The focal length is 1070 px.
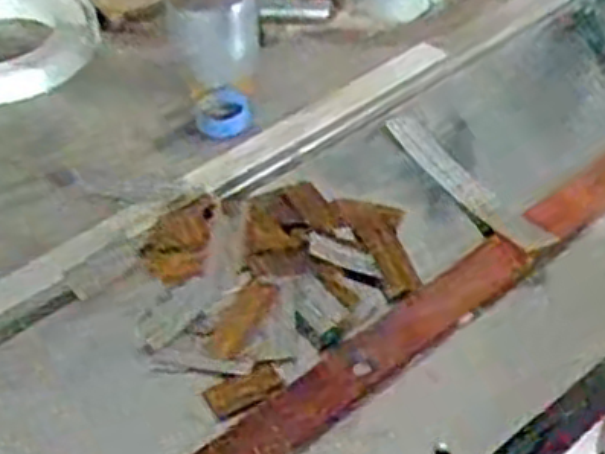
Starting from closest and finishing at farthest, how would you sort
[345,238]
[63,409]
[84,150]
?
[63,409], [345,238], [84,150]

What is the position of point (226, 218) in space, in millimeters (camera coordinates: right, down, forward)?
(-40, -4, 566)

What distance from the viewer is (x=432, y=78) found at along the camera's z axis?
2.274ft

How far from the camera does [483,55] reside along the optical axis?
712mm

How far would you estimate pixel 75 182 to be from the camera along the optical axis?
60.2 cm

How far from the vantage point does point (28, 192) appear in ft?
1.98

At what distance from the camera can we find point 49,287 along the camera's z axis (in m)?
0.55

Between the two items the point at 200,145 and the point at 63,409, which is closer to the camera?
the point at 63,409

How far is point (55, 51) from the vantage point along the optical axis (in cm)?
68.6

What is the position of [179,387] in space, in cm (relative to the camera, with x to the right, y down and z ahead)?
(-5.8, 7.5, 49.7)

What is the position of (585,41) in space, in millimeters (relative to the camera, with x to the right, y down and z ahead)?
(198, -129, 753)

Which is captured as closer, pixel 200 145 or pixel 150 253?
pixel 150 253

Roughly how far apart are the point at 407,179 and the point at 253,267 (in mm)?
120

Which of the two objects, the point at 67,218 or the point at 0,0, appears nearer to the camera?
the point at 67,218

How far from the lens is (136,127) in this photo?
62.7cm

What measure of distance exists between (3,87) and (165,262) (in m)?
0.20

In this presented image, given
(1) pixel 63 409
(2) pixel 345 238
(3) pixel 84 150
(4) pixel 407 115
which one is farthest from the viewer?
(4) pixel 407 115

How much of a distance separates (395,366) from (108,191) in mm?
200

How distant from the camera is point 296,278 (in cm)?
53.1

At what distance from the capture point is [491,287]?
546 mm

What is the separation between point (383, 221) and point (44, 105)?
0.743 feet

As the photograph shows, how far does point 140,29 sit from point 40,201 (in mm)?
146

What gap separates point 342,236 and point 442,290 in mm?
61
